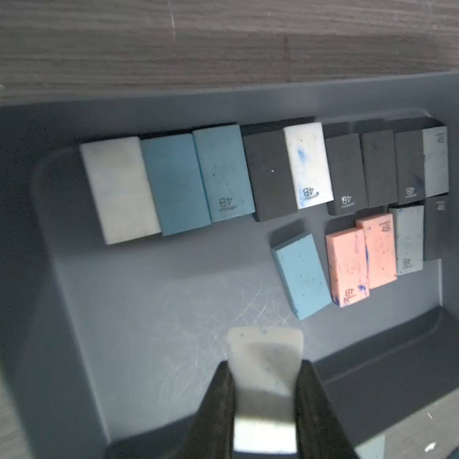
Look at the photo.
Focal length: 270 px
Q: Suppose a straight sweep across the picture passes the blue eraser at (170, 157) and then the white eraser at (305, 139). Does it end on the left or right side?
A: right
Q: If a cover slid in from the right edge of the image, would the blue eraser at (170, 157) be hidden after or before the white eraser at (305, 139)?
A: after
